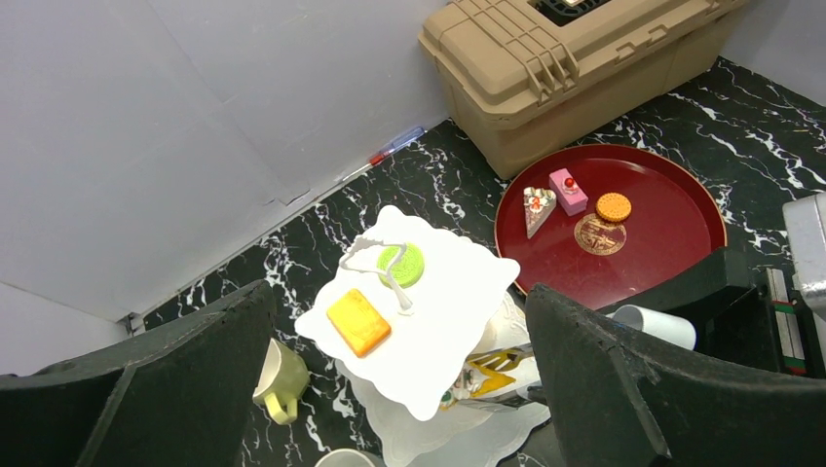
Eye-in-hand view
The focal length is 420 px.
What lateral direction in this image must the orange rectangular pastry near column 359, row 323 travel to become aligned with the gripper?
Right
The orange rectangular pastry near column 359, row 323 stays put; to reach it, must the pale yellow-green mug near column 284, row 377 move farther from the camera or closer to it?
Closer
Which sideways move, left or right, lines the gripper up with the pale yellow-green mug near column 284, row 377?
Left
